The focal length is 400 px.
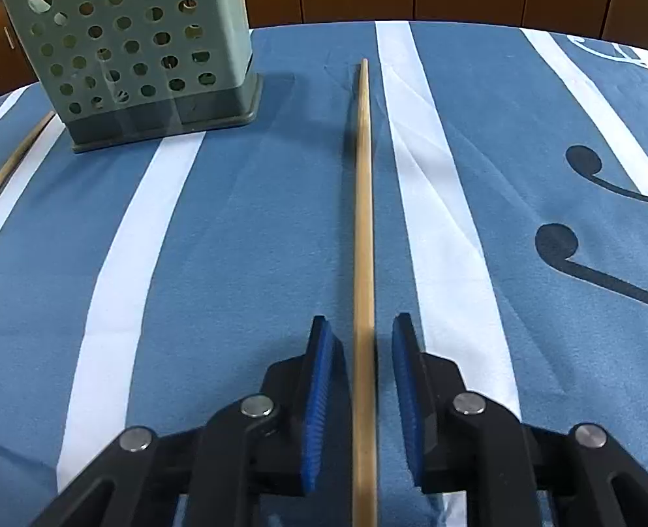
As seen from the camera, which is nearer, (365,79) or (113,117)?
(113,117)

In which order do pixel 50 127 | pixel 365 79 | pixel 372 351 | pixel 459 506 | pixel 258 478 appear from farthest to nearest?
pixel 50 127
pixel 365 79
pixel 372 351
pixel 459 506
pixel 258 478

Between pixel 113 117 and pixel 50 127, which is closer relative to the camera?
pixel 113 117

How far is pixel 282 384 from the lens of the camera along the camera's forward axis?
9.0 centimetres

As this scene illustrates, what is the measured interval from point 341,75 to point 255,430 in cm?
22.0

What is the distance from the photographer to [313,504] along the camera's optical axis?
0.10m

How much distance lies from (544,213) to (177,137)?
19.4cm

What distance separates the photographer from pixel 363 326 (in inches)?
5.07

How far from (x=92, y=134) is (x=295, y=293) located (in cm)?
17.2

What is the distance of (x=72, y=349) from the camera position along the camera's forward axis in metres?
0.14

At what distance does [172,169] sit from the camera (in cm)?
19.3

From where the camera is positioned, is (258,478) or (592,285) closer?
(258,478)

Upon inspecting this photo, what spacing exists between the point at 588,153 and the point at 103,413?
9.93 inches

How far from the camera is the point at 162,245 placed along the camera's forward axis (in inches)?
6.41

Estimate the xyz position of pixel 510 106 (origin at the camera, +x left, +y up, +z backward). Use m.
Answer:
(-0.108, 0.091, -0.203)

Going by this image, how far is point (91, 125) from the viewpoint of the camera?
202 millimetres

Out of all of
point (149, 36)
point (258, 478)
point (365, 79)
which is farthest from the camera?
point (365, 79)

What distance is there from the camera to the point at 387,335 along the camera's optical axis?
130 millimetres

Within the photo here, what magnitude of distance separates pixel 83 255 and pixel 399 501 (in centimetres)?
16.4

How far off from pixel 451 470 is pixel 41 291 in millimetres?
181

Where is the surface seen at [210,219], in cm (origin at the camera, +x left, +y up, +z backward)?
(4.9, 1.8, -16.9)

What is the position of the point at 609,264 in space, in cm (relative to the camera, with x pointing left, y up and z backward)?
(-11.6, -0.2, -13.4)

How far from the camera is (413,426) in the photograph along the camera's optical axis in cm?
7.5
